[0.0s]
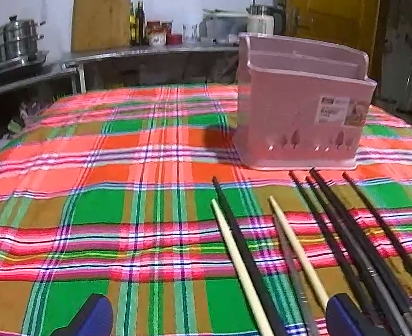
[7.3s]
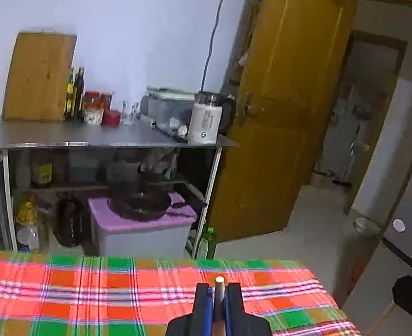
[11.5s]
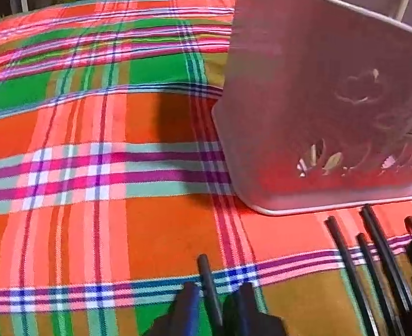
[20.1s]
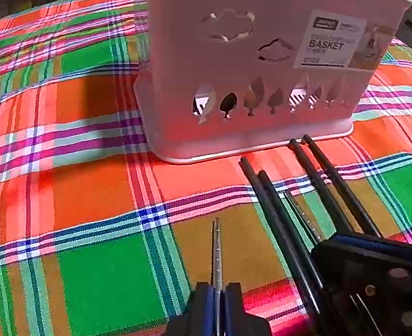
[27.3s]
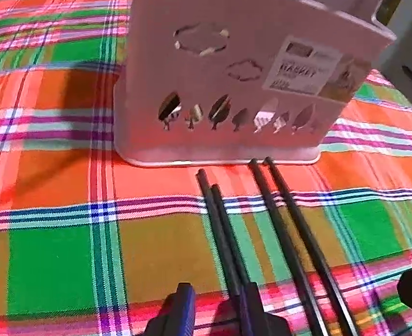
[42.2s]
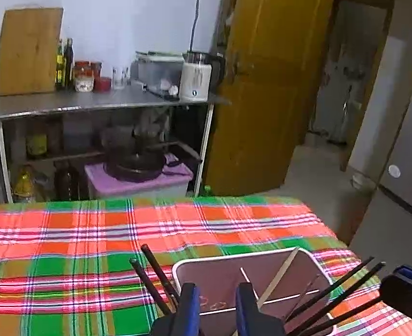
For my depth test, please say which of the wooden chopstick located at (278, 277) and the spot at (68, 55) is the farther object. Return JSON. {"result": "spot at (68, 55)"}
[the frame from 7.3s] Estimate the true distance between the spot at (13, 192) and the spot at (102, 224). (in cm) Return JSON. {"result_cm": 52.2}
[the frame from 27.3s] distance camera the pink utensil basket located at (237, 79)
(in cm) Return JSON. {"result_cm": 14.7}
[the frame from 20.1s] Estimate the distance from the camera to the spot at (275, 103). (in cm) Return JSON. {"result_cm": 16.3}
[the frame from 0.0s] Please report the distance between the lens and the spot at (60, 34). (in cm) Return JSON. {"result_cm": 144.3}
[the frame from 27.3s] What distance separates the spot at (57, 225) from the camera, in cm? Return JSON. {"result_cm": 13.2}
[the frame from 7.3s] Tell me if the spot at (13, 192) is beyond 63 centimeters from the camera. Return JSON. {"result": true}
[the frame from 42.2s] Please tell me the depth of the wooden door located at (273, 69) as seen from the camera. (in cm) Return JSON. {"result_cm": 177.2}
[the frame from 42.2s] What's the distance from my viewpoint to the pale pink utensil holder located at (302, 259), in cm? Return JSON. {"result_cm": 29.9}
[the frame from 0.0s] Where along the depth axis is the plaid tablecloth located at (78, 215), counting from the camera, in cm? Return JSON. {"result_cm": 24.5}
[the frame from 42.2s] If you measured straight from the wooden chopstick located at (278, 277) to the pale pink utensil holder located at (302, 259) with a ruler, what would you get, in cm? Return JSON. {"result_cm": 3.3}
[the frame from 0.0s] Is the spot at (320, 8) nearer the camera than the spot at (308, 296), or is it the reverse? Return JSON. {"result": "spot at (308, 296)"}
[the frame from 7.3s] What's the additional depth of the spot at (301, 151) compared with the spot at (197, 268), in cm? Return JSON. {"result_cm": 146.0}
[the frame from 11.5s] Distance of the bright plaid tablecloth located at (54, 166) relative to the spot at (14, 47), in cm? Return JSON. {"result_cm": 20.9}
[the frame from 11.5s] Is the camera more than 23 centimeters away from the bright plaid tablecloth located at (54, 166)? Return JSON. {"result": false}
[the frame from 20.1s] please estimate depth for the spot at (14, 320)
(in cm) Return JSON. {"result_cm": 10.2}
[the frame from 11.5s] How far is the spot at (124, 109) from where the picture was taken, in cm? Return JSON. {"result_cm": 18.9}
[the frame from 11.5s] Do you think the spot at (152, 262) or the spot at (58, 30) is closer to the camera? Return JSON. {"result": "spot at (152, 262)"}
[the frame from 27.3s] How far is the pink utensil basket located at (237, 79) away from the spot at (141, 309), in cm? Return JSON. {"result_cm": 11.8}
